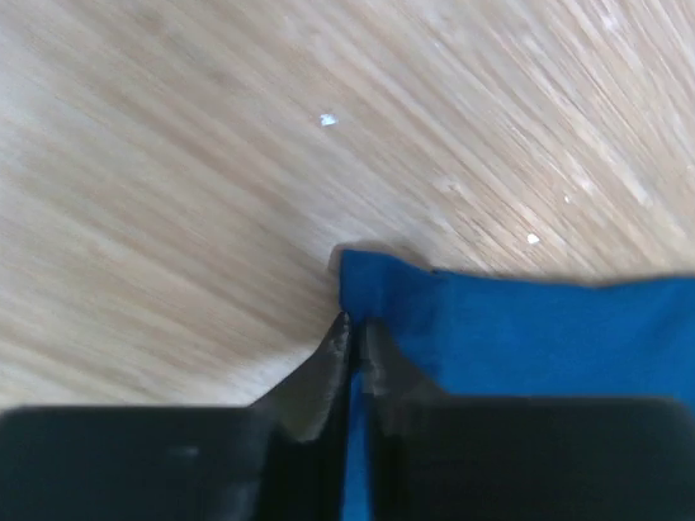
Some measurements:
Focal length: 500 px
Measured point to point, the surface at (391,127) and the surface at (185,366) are 8.8 cm apart.
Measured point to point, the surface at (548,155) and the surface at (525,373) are 8.2 cm apart.
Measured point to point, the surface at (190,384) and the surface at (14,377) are 4.2 cm apart.
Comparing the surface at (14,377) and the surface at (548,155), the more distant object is the surface at (548,155).
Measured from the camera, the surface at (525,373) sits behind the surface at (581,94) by 2.9 cm.
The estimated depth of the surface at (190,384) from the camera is 14.2 cm.
